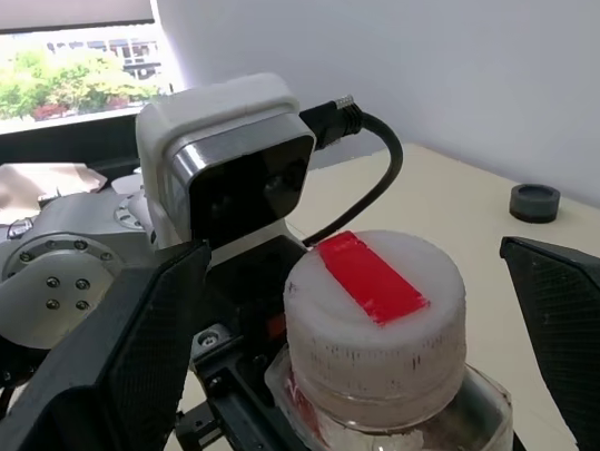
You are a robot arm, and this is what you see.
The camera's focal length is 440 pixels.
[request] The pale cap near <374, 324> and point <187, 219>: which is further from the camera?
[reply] point <187, 219>
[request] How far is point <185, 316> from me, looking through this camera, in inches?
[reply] about 3.4in
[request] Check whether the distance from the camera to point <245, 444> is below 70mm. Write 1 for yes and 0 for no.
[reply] 0
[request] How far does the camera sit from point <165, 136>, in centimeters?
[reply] about 11.4cm
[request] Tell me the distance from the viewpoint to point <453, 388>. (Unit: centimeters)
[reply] about 8.6cm
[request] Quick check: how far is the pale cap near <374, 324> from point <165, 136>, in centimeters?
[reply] about 7.2cm
